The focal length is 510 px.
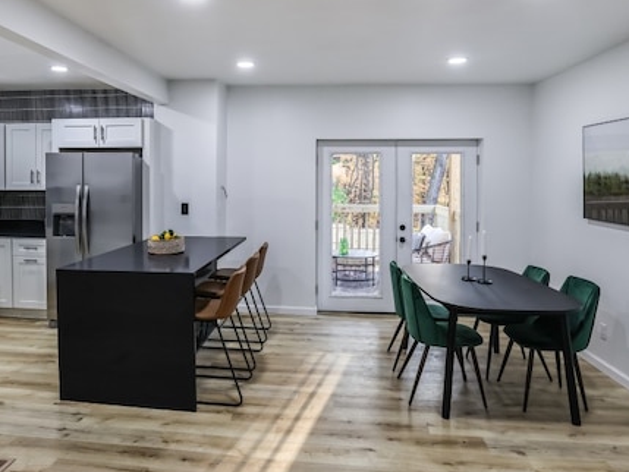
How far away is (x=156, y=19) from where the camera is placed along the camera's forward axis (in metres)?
3.13

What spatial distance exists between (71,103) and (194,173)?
174 centimetres

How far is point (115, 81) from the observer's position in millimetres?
3950

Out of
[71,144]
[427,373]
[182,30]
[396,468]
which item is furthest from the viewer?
[71,144]

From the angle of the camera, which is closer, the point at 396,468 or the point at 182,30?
the point at 396,468

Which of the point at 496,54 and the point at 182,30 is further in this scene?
the point at 496,54

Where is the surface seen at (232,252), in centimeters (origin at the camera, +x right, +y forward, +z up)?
(-91, 555, -18)

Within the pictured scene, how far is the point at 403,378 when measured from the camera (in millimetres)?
3917

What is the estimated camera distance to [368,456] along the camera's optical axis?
284 centimetres

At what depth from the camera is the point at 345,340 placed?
15.6 ft

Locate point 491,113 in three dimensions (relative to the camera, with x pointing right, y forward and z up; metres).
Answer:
(1.85, 5.46, 1.30)

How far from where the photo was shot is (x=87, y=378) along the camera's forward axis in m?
3.31

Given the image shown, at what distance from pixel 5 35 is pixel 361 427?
10.0 ft

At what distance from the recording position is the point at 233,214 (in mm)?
5512

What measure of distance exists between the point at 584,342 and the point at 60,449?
3232mm

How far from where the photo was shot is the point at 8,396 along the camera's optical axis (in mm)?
3360

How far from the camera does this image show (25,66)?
4.33 metres

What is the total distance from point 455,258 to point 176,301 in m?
3.47

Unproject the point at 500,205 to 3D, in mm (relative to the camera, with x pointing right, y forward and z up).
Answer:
(1945, 5551, 330)

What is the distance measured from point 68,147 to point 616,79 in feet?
16.2

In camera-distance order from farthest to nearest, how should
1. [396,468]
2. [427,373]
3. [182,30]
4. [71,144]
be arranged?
[71,144] > [427,373] > [182,30] > [396,468]

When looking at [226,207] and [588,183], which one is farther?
[226,207]

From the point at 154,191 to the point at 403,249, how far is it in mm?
2740
